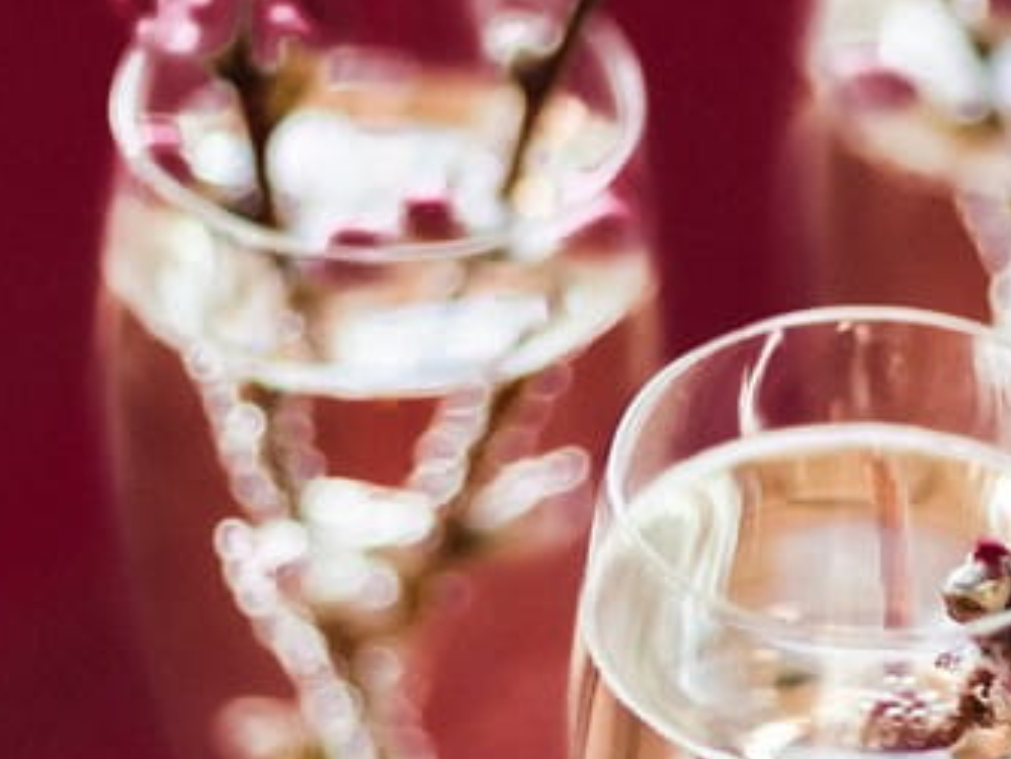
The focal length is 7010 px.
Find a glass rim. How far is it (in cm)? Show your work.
Position in the image: (399, 244)
Opposite edges: (116, 153), (642, 68)
Size in pixels = sqrt((642 - 116)^2 + (153 - 68)^2) = 533 px
Actual size ≈ 5.1 cm
Distance = focal length * actual size / size in pixels = 7010 * 5.1 / 533 = 67.1 cm
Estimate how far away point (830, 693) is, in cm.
59.4
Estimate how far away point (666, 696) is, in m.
0.604
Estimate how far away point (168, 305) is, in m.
0.663
